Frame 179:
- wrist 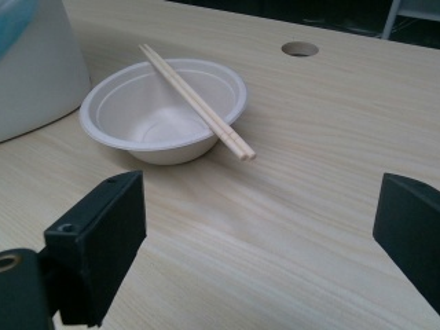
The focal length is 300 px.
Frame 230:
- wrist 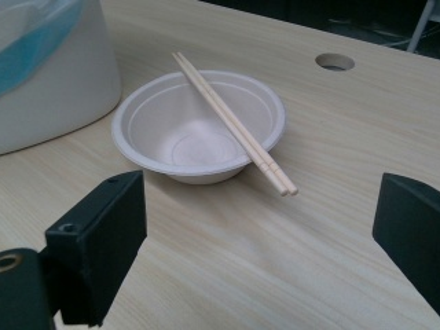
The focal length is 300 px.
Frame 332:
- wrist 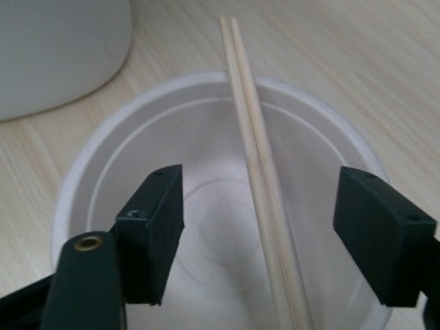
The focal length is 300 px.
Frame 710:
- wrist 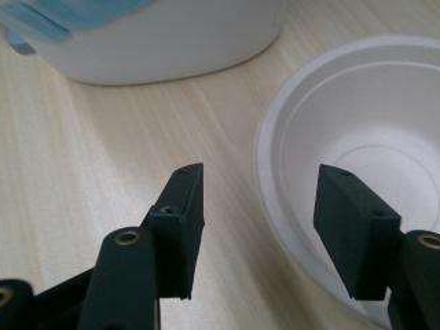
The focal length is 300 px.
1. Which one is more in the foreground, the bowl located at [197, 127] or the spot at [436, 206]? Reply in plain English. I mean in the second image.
The spot at [436, 206] is nearer.
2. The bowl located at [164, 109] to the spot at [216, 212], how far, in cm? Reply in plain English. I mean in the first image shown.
~13.3 centimetres
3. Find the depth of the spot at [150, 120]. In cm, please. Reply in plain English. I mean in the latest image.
Close to 19.3 centimetres.
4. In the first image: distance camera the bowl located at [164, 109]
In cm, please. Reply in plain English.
Roughly 29.7 centimetres from the viewpoint.
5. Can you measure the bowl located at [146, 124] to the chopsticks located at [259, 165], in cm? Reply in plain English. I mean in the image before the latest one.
roughly 5.7 centimetres
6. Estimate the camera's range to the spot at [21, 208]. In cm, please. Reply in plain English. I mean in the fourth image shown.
Somewhere near 17.7 centimetres.
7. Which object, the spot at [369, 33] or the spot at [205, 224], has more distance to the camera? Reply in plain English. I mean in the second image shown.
The spot at [369, 33] sits farther back.
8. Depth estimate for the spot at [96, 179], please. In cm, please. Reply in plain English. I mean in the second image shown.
The spot at [96, 179] sits about 24.9 centimetres away.
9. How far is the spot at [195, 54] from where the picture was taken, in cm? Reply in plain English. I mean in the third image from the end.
Somewhere near 40.5 centimetres.
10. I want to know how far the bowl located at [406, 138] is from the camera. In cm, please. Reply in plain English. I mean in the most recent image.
Roughly 16.4 centimetres.
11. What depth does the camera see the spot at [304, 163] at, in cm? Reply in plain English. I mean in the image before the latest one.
14.9 centimetres from the camera.
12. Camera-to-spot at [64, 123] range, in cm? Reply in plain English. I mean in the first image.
That's 30.2 centimetres.
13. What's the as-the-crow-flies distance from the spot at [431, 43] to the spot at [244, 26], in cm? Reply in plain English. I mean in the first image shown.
It comes to 193.5 centimetres.
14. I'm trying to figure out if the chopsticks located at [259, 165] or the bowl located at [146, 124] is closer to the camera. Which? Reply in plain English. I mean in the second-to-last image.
The chopsticks.
